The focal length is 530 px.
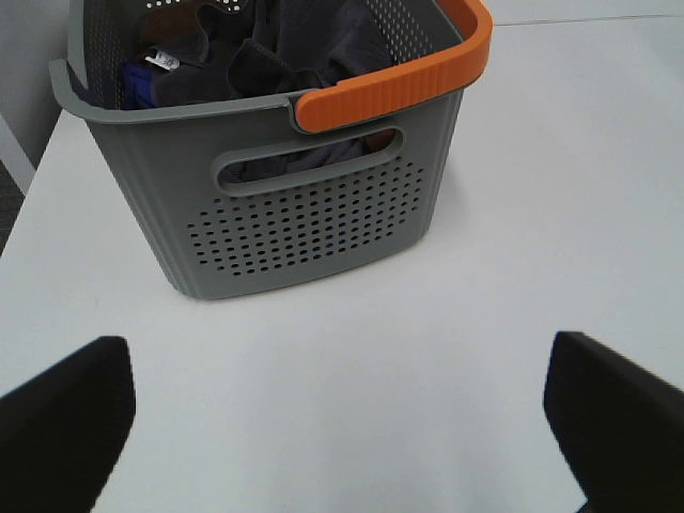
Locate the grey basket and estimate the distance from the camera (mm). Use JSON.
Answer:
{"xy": [311, 229], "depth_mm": 377}

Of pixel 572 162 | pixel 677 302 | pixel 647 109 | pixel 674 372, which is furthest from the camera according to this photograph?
pixel 647 109

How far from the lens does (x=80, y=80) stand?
1.107ft

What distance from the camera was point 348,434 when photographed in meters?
0.355

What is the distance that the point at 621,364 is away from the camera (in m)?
0.101

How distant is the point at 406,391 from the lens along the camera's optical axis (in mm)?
374

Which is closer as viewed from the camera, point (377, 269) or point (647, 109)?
point (377, 269)

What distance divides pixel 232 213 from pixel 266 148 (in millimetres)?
60

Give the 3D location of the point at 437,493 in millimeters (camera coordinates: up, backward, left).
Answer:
(-161, -330, -61)

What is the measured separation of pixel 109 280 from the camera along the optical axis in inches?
17.35

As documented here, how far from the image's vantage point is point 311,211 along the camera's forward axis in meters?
0.361

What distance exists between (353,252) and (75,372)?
32.8cm

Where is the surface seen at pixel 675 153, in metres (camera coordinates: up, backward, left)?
(0.080, -0.537, -0.338)

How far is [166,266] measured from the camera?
0.390 meters

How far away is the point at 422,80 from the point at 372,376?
0.683 feet

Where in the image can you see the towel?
(283, 59)

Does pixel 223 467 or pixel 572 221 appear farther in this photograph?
pixel 572 221

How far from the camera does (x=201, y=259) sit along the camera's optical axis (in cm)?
37.4

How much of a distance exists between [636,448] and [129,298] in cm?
40.4
